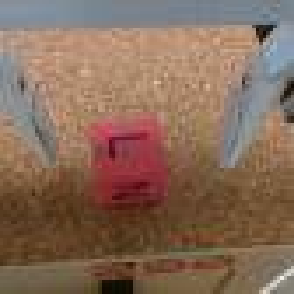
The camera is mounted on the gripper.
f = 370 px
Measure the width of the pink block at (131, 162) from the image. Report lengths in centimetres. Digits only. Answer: 3.3
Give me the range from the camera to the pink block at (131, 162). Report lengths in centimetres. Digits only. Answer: 17.6
